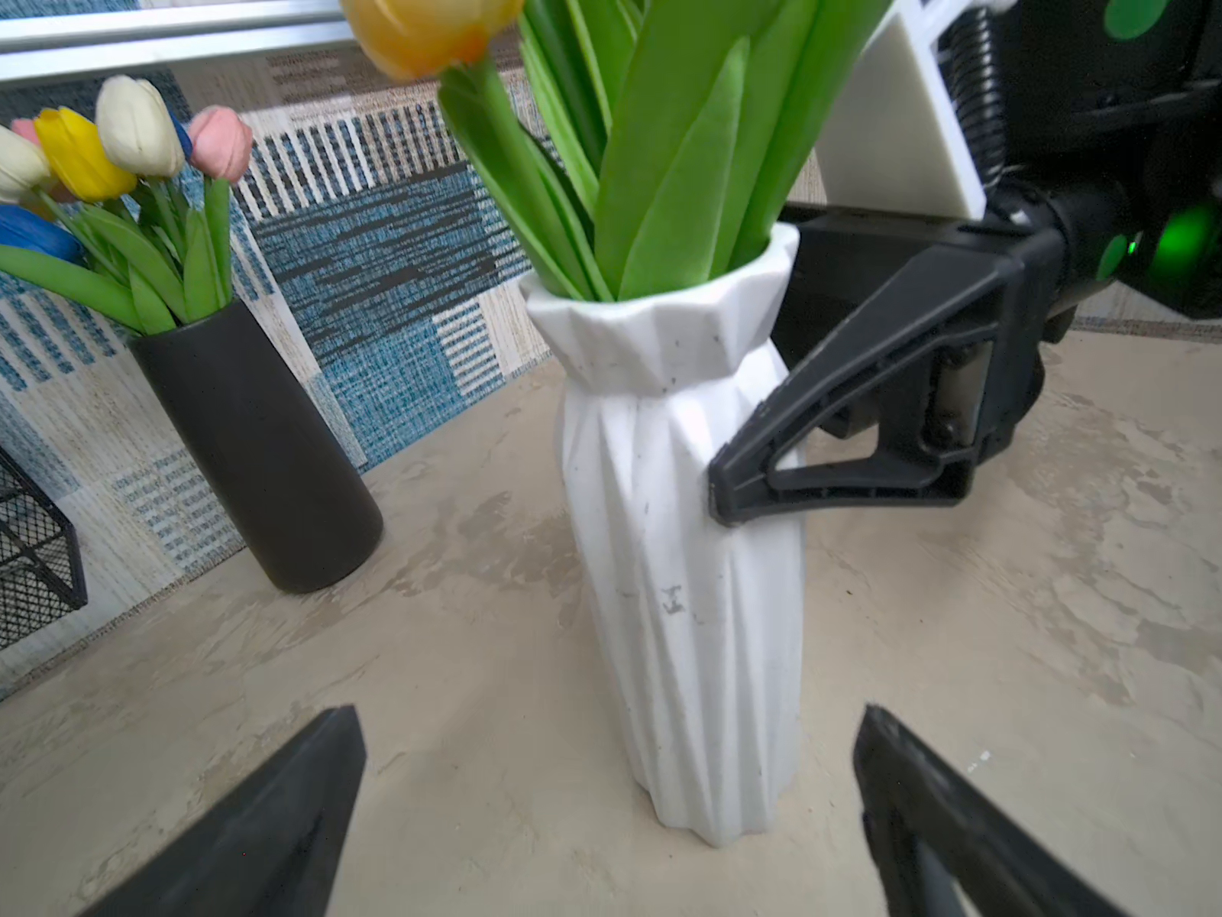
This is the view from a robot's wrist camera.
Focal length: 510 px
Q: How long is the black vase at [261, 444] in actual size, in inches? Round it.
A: 8 in
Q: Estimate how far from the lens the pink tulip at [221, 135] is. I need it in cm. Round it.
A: 34 cm
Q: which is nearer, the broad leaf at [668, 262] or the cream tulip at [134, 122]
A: the broad leaf
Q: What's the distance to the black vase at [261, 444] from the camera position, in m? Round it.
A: 0.37 m
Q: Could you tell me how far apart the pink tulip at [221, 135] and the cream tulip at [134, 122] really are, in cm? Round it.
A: 7 cm
